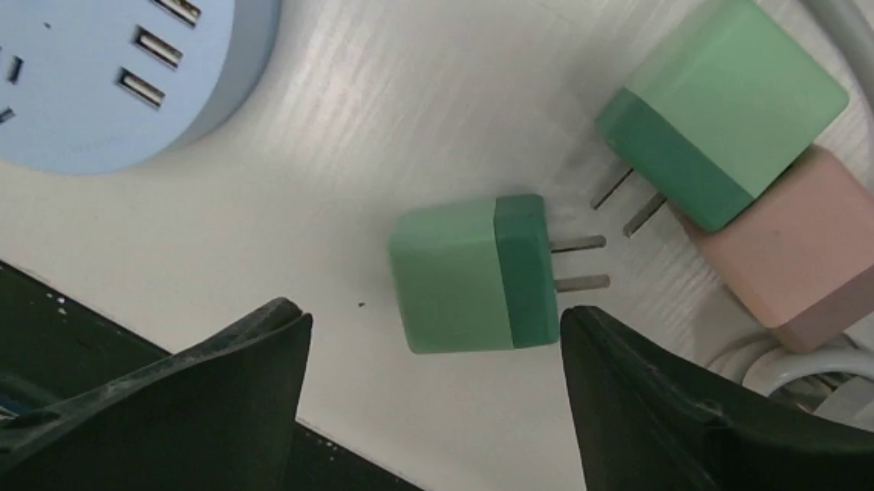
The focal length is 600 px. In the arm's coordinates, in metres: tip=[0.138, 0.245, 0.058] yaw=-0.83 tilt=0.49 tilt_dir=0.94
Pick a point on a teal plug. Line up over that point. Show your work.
Teal plug: at (472, 260)
Going straight down, the gripper lands at: (441, 280)
Offset right in the image ≈ 0.008 m
Offset up in the image ≈ 0.006 m
Image right, in the arm's axes = (cos(yaw), sin(yaw)) = (cos(-0.83), sin(-0.83)) = (0.675, -0.738)
Image up, in the arm's axes = (-sin(yaw), cos(yaw)) = (0.738, 0.675)
Move = offset right · image right + offset up · image up = 0.008 · (0.675, -0.738) + 0.006 · (0.738, 0.675) = (0.010, -0.002) m
Goal = tip + move = (0.138, 0.245) + (0.010, -0.002) = (0.148, 0.243) m
Length of the move = √(0.010² + (-0.002)²) = 0.010 m
Lined up to begin with (within 0.02 m)? 0.010 < 0.02, so yes
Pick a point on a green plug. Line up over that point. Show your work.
Green plug: at (727, 100)
Going straight down, the gripper lands at: (441, 280)
Offset right in the image ≈ 0.068 m
Offset up in the image ≈ 0.051 m
Image right, in the arm's axes = (cos(yaw), sin(yaw)) = (cos(-0.83), sin(-0.83)) = (0.675, -0.738)
Image up, in the arm's axes = (-sin(yaw), cos(yaw)) = (0.738, 0.675)
Move = offset right · image right + offset up · image up = 0.068 · (0.675, -0.738) + 0.051 · (0.738, 0.675) = (0.084, -0.016) m
Goal = tip + move = (0.138, 0.245) + (0.084, -0.016) = (0.222, 0.229) m
Length of the move = √(0.084² + (-0.016)²) = 0.086 m
Lined up to begin with (within 0.02 m)? 0.086 ≥ 0.02, so no
